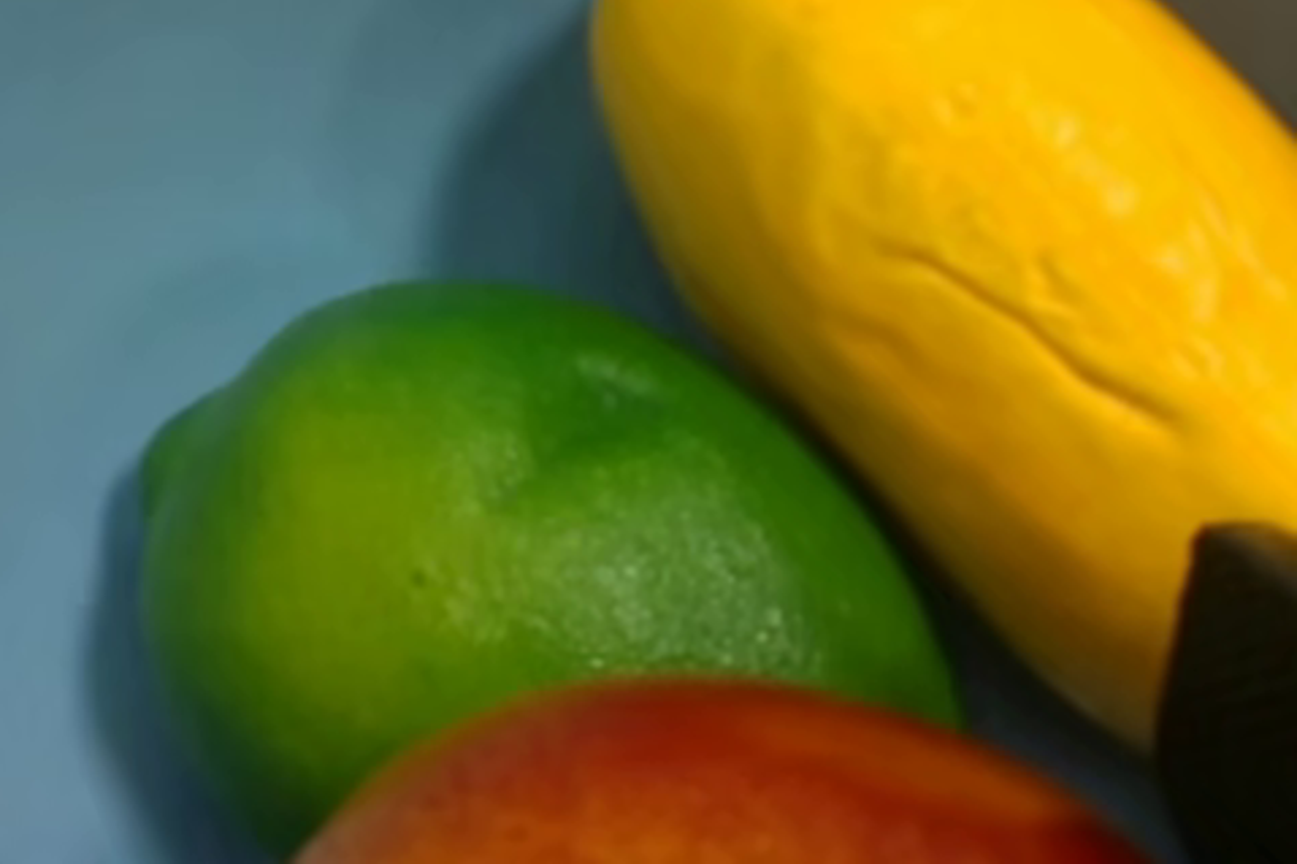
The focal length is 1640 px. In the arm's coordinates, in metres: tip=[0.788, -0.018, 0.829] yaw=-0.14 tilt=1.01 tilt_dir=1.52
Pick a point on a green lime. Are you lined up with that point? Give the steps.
Green lime: at (515, 510)
Spot straight below the gripper: (521, 714)
Gap right in the image ≈ -0.001 m
Gap up in the image ≈ 0.018 m
Image right, in the arm's axes = (cos(yaw), sin(yaw)) = (cos(-0.14), sin(-0.14)) = (0.990, -0.140)
Image up, in the arm's axes = (-sin(yaw), cos(yaw)) = (0.140, 0.990)
Move = gap right × image right + gap up × image up = -0.001 × (0.990, -0.140) + 0.018 × (0.140, 0.990) = (0.002, 0.018) m
Target = tip + move = (0.788, -0.018) + (0.002, 0.018) = (0.790, 0.000) m
Distance to move = √(0.002² + 0.018²) = 0.018 m
Lined up (within 0.02 m)? 0.018 < 0.02, so yes
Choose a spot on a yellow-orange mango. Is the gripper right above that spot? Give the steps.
Yellow-orange mango: at (943, 242)
Spot straight below the gripper: (521, 714)
Gap right in the image ≈ 0.042 m
Gap up in the image ≈ 0.040 m
Image right, in the arm's axes = (cos(yaw), sin(yaw)) = (cos(-0.14), sin(-0.14)) = (0.990, -0.140)
Image up, in the arm's axes = (-sin(yaw), cos(yaw)) = (0.140, 0.990)
Move = gap right × image right + gap up × image up = 0.042 × (0.990, -0.140) + 0.040 × (0.140, 0.990) = (0.047, 0.034) m
Target = tip + move = (0.788, -0.018) + (0.047, 0.034) = (0.835, 0.016) m
Distance to move = √(0.047² + 0.034²) = 0.058 m
Lined up (within 0.02 m)? 0.058 ≥ 0.02, so no
